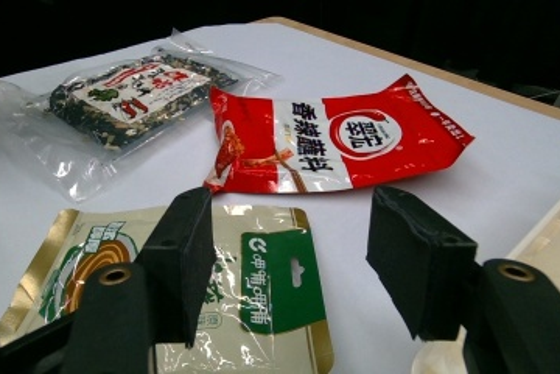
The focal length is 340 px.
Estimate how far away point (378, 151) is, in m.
0.289
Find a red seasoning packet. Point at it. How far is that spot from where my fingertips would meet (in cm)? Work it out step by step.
Where the fingertips would meet: at (289, 213), depth ≈ 11.2 cm
Red seasoning packet: at (363, 141), depth ≈ 30.8 cm
Forward = object depth - fingertip depth = 30.8 - 11.2 = 19.6 cm
Right of the fingertips ≈ 8.4 cm
Down from the fingertips ≈ -5.1 cm
Total distance = √(forward² + right² + down²) = √(19.6² + 8.4² + (-5.1)²) = 21.9 cm
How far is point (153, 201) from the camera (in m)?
0.267
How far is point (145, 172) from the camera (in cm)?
29.4
